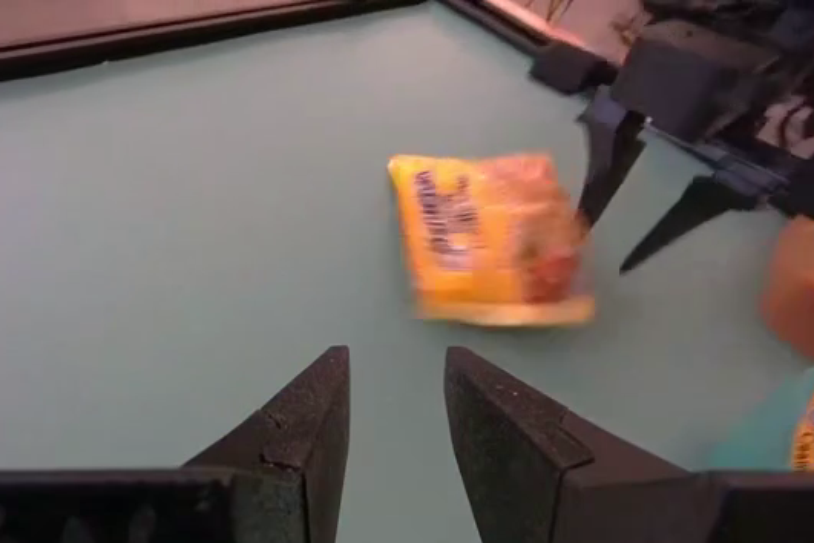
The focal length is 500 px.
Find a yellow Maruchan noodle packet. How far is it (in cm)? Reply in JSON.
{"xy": [491, 224], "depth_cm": 29.3}
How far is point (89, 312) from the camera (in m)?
0.24
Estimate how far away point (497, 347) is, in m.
0.29
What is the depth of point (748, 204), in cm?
24.4
